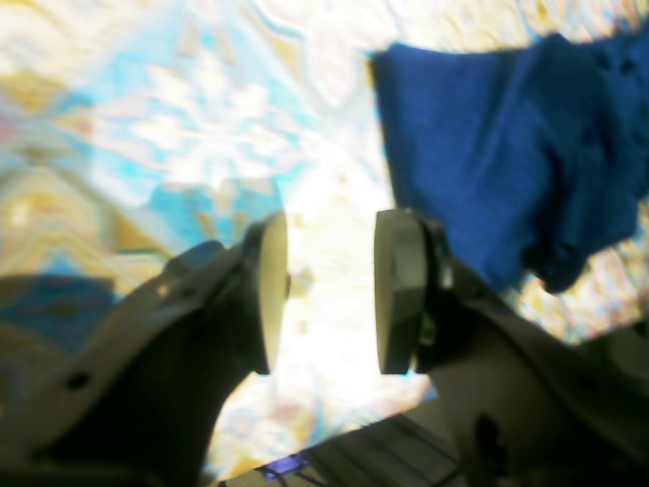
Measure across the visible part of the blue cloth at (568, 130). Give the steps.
Physical span: about 16.4 cm
Edge pixels: (558, 35), (583, 265)
Apparent span = sqrt((583 - 558)^2 + (265 - 35)^2) = 231 px
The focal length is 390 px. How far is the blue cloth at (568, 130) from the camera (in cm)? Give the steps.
Depth = focal length * physical span / apparent span = 390 * 16.4 / 231 = 27.7 cm
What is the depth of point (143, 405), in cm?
6.5
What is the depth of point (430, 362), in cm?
9.8
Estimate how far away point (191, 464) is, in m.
0.081
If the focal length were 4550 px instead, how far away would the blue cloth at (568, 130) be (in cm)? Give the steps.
Depth = focal length * physical span / apparent span = 4550 * 16.4 / 231 = 323.0 cm
